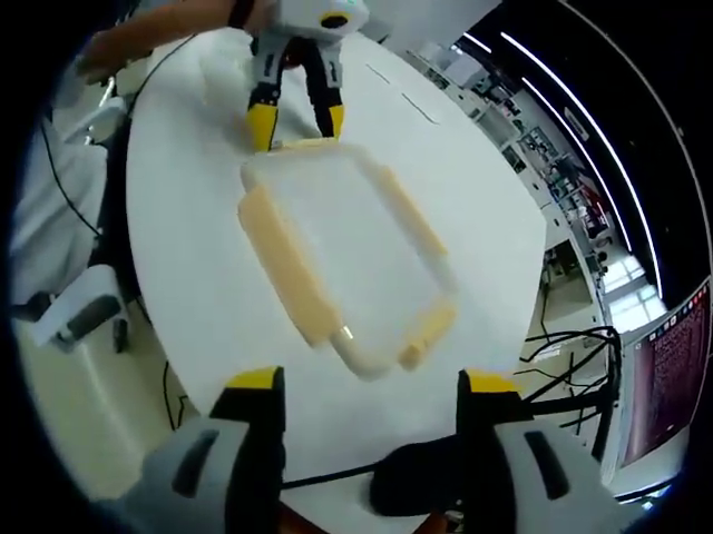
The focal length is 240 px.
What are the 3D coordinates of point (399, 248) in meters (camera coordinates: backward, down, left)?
(-0.216, -0.020, -0.028)

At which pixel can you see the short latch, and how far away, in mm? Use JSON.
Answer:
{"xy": [303, 145], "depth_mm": 199}

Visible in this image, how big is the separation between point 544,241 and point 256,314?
0.831 m

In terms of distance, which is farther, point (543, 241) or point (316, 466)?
point (543, 241)

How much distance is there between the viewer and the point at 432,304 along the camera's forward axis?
21.0 centimetres

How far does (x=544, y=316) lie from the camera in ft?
7.102

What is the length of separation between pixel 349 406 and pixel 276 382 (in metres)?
0.067

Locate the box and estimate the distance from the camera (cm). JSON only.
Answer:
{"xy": [347, 256], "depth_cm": 18.1}

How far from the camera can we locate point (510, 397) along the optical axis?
0.237 ft

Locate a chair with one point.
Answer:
(77,312)

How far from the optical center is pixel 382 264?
0.198 meters

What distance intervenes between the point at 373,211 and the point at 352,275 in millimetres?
74

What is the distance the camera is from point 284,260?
144mm

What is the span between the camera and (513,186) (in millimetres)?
659

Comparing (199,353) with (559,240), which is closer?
(199,353)

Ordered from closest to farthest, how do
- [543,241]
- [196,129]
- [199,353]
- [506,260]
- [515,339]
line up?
[199,353], [196,129], [515,339], [506,260], [543,241]

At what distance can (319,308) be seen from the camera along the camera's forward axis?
0.141 m

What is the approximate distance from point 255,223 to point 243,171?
0.187ft

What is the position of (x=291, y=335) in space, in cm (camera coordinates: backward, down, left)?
(-13.6, 4.1, 4.8)

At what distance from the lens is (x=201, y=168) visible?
0.460 feet
